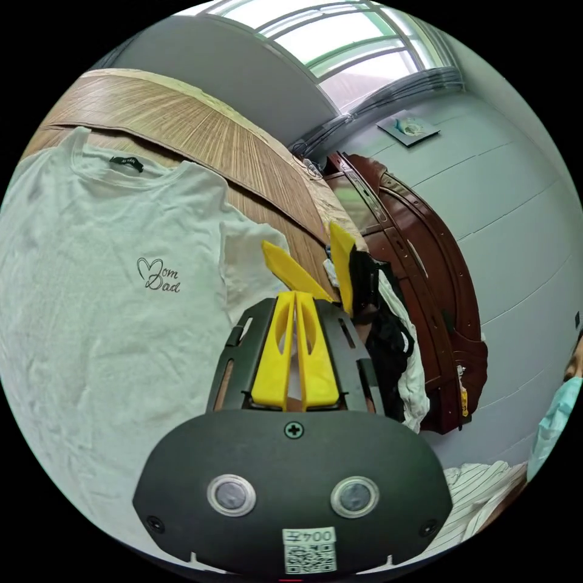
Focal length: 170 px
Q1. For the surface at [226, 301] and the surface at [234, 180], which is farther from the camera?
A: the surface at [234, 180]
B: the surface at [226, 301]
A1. A

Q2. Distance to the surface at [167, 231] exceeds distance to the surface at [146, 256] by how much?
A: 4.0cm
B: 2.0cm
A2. A

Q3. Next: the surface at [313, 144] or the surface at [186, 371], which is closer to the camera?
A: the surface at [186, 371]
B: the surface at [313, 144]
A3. A

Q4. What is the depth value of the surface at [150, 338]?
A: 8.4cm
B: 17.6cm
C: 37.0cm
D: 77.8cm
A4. B

